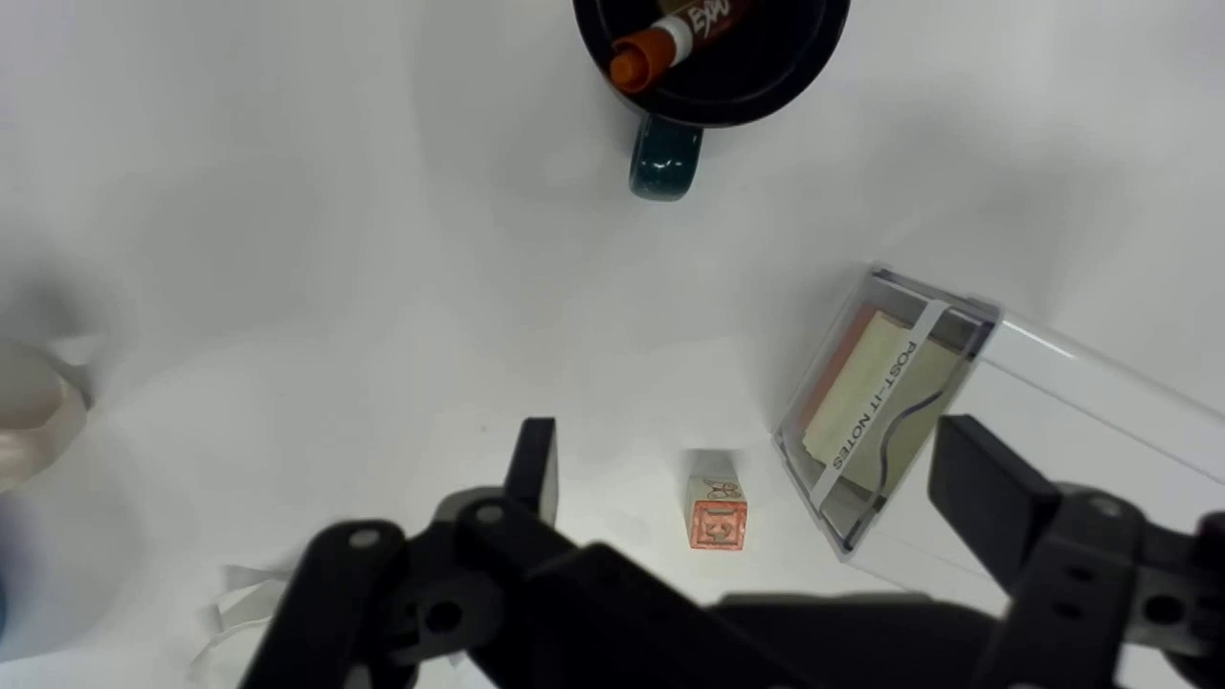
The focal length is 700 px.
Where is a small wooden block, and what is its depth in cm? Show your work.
Pixel: (717, 513)
Edge pixels: (716, 477), (716, 548)
Span in the image = 548 - 477 = 71 px
Real span ≈ 4.0 cm
Distance from the camera = focal length × real span / span in the image = 700 × 4.0 / 71 = 39.4 cm
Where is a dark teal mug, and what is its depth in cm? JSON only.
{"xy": [665, 163], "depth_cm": 29.0}
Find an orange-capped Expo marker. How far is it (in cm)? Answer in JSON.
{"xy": [661, 53], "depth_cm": 25.5}
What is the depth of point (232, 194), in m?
0.367
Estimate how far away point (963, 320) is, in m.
0.268
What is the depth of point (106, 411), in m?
0.399
